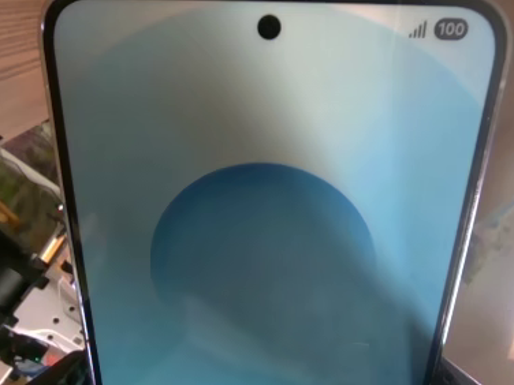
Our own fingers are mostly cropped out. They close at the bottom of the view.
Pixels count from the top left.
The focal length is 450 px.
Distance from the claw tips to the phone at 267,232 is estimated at 36 millimetres.
